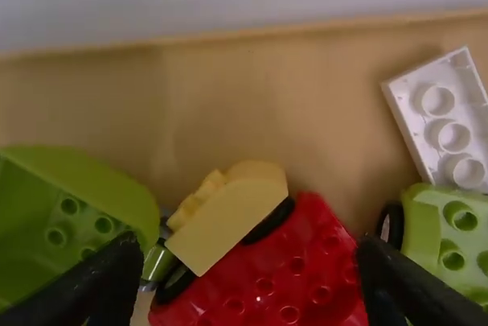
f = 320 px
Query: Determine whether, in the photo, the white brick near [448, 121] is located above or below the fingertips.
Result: Above
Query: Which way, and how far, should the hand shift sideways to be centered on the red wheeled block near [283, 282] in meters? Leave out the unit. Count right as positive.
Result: 0.014
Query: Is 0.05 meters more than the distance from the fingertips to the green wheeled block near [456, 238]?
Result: No
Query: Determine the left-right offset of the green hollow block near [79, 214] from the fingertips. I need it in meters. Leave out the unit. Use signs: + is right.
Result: -0.064
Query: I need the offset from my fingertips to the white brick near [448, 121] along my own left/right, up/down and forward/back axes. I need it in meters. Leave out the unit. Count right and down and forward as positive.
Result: [0.079, -0.024, 0.042]
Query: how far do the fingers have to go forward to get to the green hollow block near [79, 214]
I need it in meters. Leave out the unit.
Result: 0.024
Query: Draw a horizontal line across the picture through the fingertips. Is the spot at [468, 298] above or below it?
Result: Below
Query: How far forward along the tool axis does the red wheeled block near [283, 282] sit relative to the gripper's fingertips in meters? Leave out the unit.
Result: 0.015
